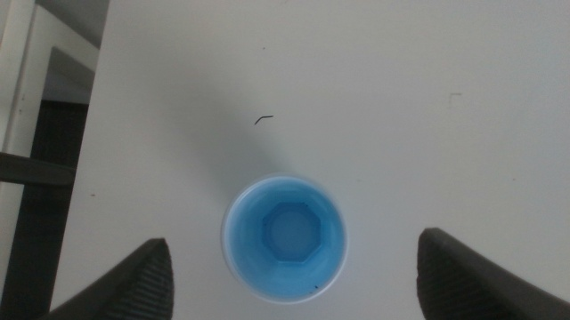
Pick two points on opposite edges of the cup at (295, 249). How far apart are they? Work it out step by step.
Real size ≈ 7.2 cm
Edge pixels: (240, 194), (330, 284)
Size in the image = √((330 - 240)² + (284 - 194)²) = 127 px
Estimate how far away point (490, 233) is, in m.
0.300
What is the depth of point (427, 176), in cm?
31.1
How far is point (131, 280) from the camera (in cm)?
9.1
